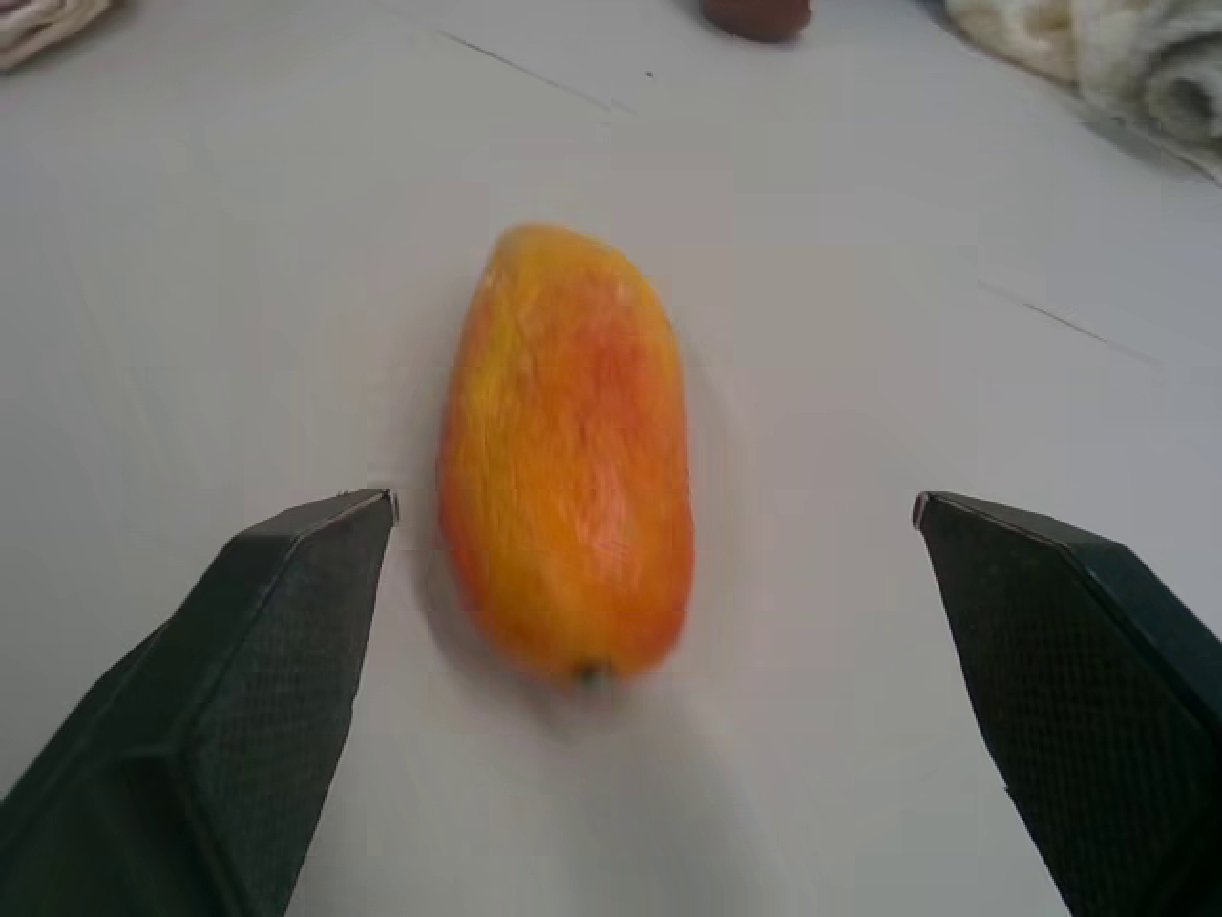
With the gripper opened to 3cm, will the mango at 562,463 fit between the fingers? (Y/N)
N
